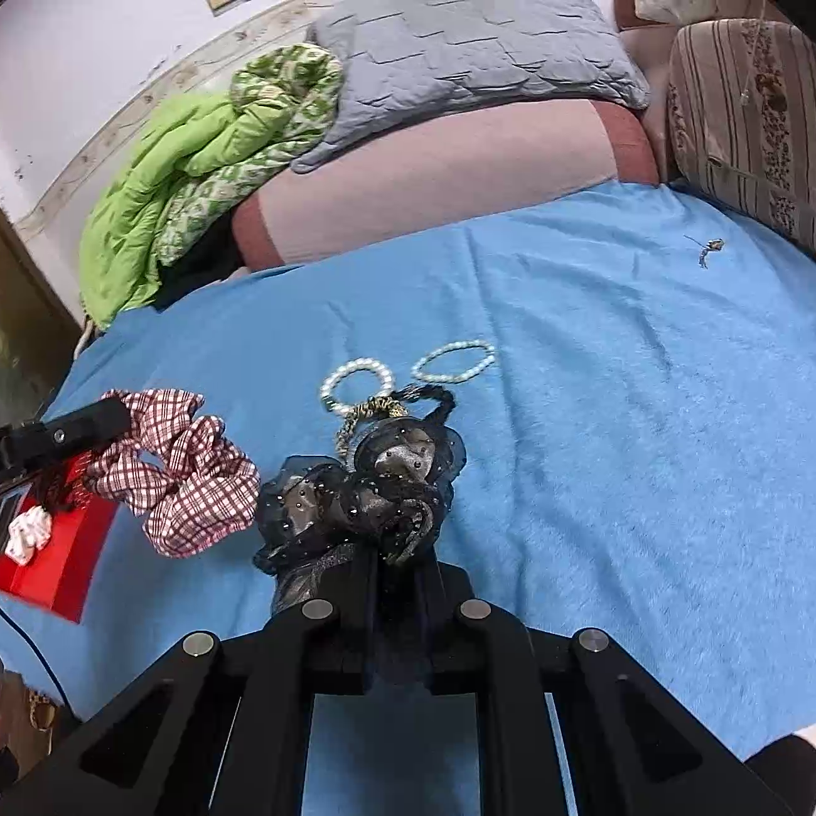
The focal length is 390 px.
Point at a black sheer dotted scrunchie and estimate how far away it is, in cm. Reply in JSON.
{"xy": [316, 511], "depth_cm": 11.8}
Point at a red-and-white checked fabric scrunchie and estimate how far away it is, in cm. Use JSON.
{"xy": [197, 499], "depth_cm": 14.9}
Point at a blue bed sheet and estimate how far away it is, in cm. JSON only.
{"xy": [678, 477], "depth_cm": 17.6}
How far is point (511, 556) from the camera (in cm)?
18.9
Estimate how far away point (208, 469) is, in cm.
15.6
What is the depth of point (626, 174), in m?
0.45
